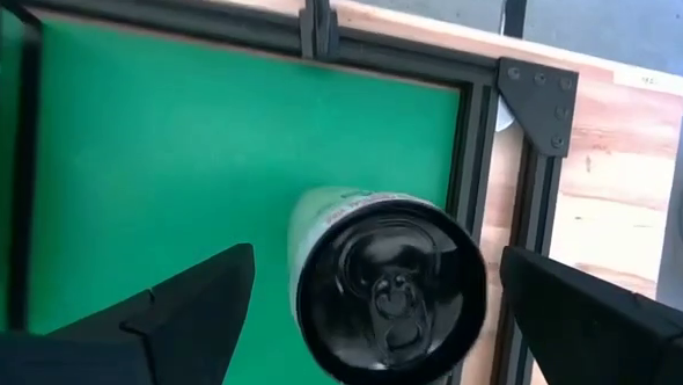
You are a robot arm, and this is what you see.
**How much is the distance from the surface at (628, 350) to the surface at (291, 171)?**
20.0 centimeters.

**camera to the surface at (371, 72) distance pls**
24.4 centimeters.

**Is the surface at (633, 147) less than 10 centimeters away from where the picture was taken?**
No.

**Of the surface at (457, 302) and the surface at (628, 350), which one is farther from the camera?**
The surface at (457, 302).

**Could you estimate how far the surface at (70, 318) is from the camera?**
22.8 centimeters.

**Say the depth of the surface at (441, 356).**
10.6 centimeters.

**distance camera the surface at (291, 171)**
24.1 centimeters.

